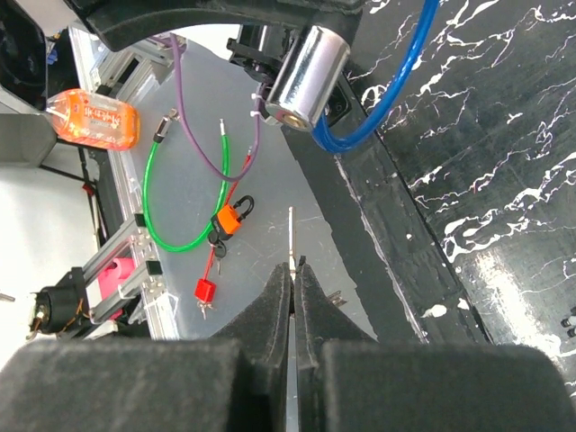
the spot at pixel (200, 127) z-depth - 0.727m
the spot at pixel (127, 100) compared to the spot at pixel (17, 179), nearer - The spot at pixel (127, 100)
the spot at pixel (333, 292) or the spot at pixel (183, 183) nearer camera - The spot at pixel (333, 292)
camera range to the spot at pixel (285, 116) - 0.172m
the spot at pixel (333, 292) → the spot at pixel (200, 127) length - 0.404m
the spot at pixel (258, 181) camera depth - 0.622m
